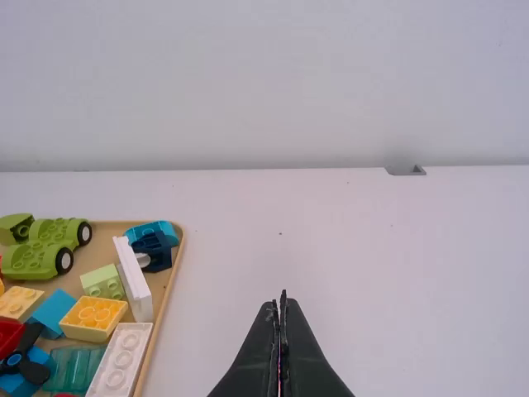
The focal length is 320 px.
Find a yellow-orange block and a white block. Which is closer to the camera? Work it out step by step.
Yellow-orange block: pixel (92, 318), depth: about 28.1 cm
White block: pixel (114, 380), depth: about 24.5 cm
Comparison: 24.5 < 28.1
Closer to the camera: white block
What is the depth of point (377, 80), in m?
0.517
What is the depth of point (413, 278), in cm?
35.2
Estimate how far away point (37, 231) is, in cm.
37.0
